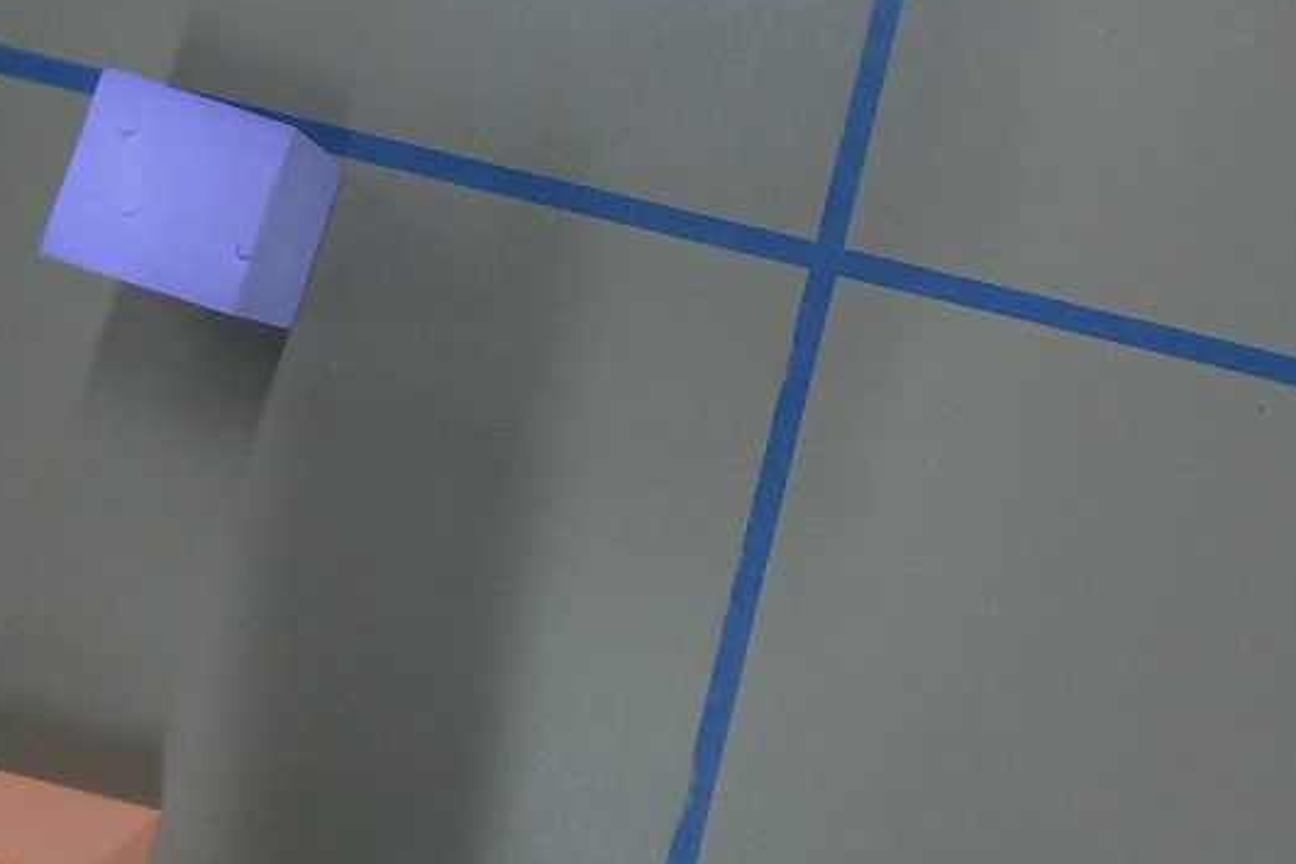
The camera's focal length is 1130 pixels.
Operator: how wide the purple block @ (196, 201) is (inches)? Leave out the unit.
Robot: 3.1
